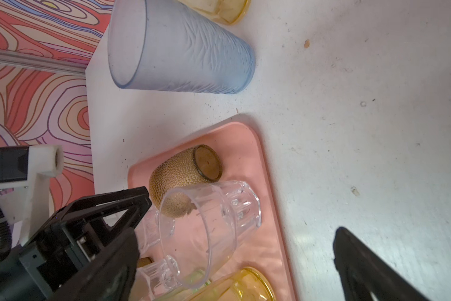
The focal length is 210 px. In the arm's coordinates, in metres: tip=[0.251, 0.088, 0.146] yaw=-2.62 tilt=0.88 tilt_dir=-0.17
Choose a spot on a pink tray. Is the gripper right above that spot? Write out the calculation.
Pink tray: pixel (234, 141)
Where the gripper would land: (327, 185)
Offset right in the picture ≈ -0.113 m
Offset up in the picture ≈ 0.036 m
Picture right, in the arm's axes = (cos(yaw), sin(yaw)) = (cos(-2.62), sin(-2.62)) = (-0.867, -0.498)
Picture up, in the arm's axes = (-sin(yaw), cos(yaw)) = (0.498, -0.867)
Move = offset right · picture right + offset up · picture up = -0.113 · (-0.867, -0.498) + 0.036 · (0.498, -0.867) = (0.116, 0.025) m
Goal = tip + move = (0.251, 0.088) + (0.116, 0.025) = (0.367, 0.113) m
Length of the move = √(0.116² + 0.025²) = 0.119 m
Lined up (within 0.02 m)? 0.119 ≥ 0.02, so no
